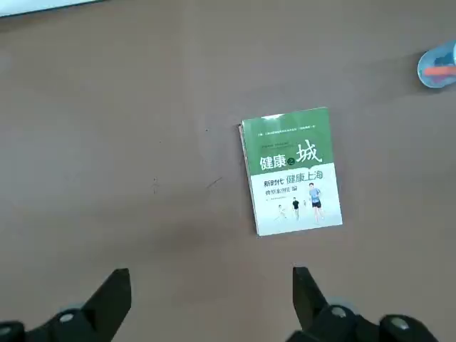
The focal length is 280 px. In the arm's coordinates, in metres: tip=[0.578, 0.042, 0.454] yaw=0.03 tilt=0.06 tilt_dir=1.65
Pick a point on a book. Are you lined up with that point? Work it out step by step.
Book: at (287, 147)
Spot straight below the gripper: (226, 186)
Offset right in the picture ≈ 0.123 m
Offset up in the picture ≈ 0.080 m
Picture right, in the arm's axes = (cos(yaw), sin(yaw)) = (cos(0.03), sin(0.03)) = (1.000, 0.030)
Picture up, in the arm's axes = (-sin(yaw), cos(yaw)) = (-0.030, 1.000)
Move = offset right · picture right + offset up · picture up = 0.123 · (1.000, 0.030) + 0.080 · (-0.030, 1.000) = (0.121, 0.084) m
Goal = tip + move = (0.578, 0.042) + (0.121, 0.084) = (0.699, 0.126) m
Length of the move = √(0.121² + 0.084²) = 0.147 m
Lined up (within 0.02 m)? 0.147 ≥ 0.02, so no
